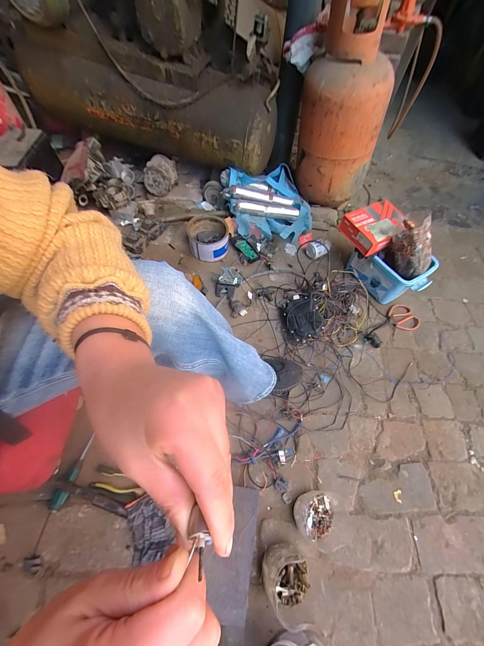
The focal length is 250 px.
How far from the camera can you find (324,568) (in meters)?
0.527

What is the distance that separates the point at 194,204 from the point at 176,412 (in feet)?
3.792

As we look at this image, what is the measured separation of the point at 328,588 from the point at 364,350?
61.4cm

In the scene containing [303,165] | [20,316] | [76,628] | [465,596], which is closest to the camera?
[76,628]

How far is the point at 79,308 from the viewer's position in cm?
21.0

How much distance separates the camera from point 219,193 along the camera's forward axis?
110.2 cm

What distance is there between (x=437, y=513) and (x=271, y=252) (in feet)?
3.126

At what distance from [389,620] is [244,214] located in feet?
3.978

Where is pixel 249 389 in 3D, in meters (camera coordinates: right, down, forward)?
(0.020, 0.153, 0.572)

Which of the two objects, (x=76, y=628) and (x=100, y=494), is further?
(x=100, y=494)

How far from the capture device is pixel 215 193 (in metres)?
1.114

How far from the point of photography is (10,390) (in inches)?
14.99

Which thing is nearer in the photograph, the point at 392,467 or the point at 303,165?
the point at 392,467

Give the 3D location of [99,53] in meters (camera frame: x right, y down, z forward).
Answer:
(-0.429, -0.821, 0.858)

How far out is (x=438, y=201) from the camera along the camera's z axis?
4.184 feet

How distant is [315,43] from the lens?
89.2cm

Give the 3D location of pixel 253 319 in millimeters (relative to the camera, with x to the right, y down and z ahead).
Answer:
(47, -7, 875)

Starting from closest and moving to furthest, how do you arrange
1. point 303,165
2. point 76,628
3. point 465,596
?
point 76,628 < point 465,596 < point 303,165

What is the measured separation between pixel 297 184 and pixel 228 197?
323mm

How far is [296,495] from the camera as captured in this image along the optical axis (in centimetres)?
60.3

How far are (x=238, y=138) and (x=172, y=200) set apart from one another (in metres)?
0.367

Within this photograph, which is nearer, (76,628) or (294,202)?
(76,628)

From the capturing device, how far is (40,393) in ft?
1.319
